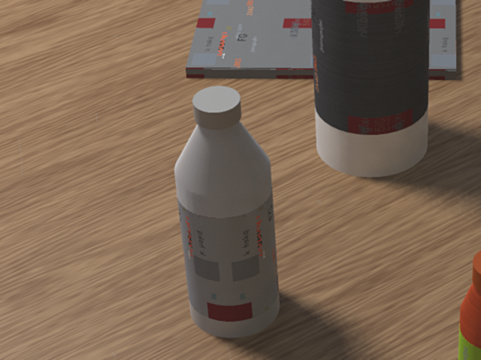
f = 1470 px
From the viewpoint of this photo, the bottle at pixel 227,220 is 937mm away.
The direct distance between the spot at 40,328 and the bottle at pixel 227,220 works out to 172mm.
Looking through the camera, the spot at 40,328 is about 1018mm away.
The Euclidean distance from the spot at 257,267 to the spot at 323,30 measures 205mm.
